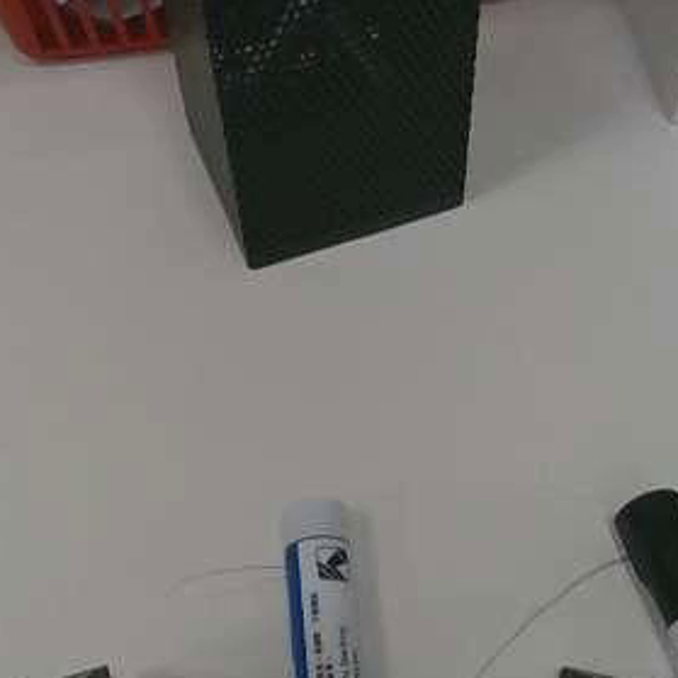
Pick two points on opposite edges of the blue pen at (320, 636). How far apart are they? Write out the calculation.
Physical size ≈ 1.6 cm
Opposite edges: (289, 638), (359, 634)
Apparent size = √((359 − 289)² + (638 − 634)²) = 70 px
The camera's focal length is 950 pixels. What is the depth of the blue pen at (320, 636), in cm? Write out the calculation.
Depth = focal length × physical size / apparent size = 950 × 1.6 / 70 = 21.7 cm
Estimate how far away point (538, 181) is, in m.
0.301
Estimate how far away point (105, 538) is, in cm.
24.9
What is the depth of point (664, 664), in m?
0.219
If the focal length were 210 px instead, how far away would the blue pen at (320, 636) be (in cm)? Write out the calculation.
Depth = focal length × physical size / apparent size = 210 × 1.6 / 70 = 4.8 cm
